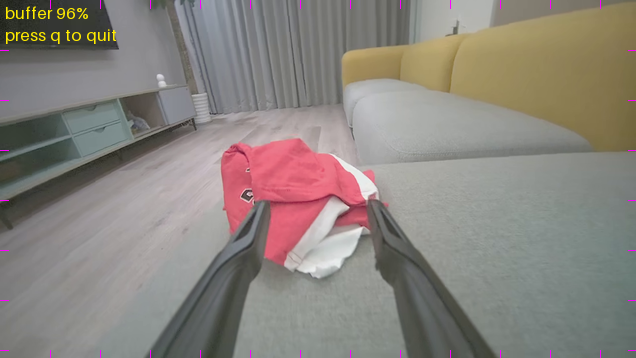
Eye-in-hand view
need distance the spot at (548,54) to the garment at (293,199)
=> The distance is about 107.5 centimetres.
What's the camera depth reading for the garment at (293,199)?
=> Looks like 26.1 centimetres.
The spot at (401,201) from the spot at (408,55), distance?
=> Close to 244.4 centimetres.
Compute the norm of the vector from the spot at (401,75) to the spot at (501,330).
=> Roughly 275.4 centimetres in a straight line.
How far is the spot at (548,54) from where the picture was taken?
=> 78.1 centimetres, roughly.
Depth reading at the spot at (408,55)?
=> Roughly 226.9 centimetres from the viewpoint.
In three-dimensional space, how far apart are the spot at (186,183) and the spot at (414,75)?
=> 200.3 centimetres
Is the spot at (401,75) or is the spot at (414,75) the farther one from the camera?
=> The spot at (401,75) is further.
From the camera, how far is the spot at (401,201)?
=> I'd estimate 33.3 centimetres.
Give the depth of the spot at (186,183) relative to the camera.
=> 145.6 centimetres from the camera.
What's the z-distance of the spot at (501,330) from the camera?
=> 17.7 centimetres from the camera.
